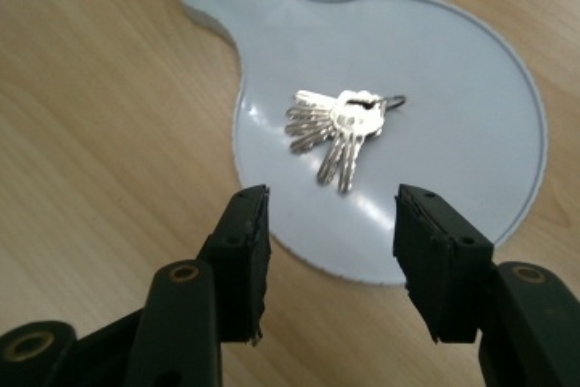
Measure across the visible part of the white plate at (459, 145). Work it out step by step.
Real span ≈ 16.9 cm
Edges: (234, 141), (546, 141)
Span in pixels = 546 − 234 = 312 px
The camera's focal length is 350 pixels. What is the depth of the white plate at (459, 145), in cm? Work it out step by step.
Distance = focal length × real span / span in pixels = 350 × 16.9 / 312 = 19.0 cm
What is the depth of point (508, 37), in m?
0.211
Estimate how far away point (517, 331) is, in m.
0.058
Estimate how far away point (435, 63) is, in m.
0.201
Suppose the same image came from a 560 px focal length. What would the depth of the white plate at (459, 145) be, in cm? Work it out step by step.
Distance = focal length × real span / span in pixels = 560 × 16.9 / 312 = 30.3 cm
